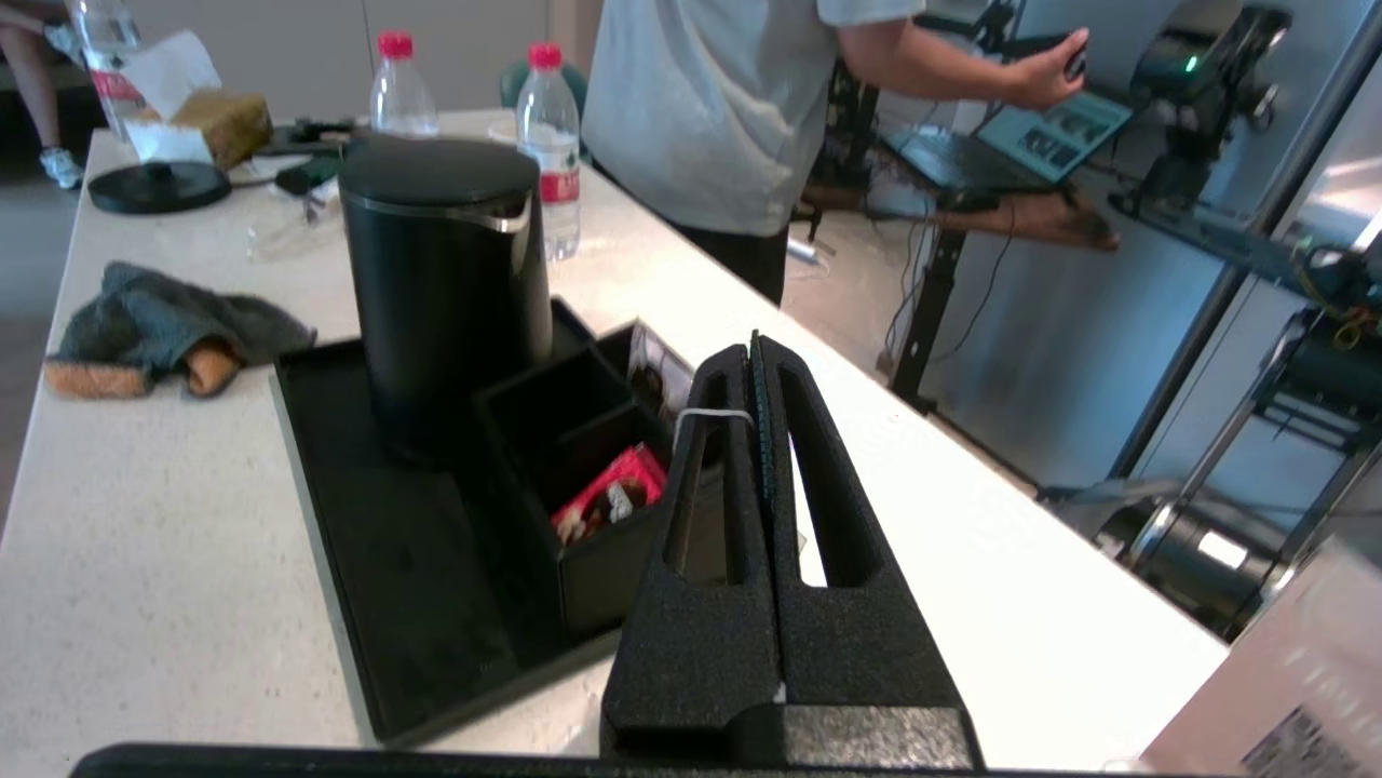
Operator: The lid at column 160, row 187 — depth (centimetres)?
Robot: Around 79.3 centimetres.
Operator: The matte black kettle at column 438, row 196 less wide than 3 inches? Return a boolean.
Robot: False
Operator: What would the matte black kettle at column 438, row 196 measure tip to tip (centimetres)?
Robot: 20.1 centimetres or so.
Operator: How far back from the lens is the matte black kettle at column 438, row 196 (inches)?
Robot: Roughly 15.2 inches.
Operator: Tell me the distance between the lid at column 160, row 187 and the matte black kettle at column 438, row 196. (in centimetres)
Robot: The distance is about 63.8 centimetres.
